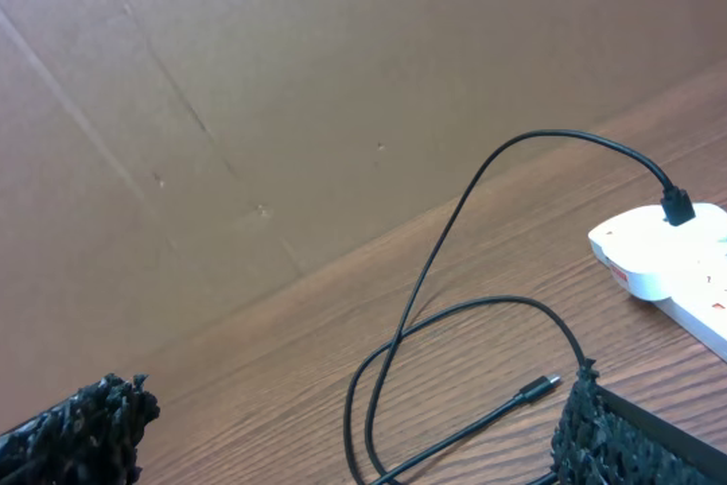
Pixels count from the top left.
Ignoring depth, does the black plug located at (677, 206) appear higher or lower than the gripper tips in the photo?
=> Higher
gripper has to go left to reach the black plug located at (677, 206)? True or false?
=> False
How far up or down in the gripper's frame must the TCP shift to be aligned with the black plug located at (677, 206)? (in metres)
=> down 0.021
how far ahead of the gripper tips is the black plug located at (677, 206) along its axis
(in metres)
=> 0.183
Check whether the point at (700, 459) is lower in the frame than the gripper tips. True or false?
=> True
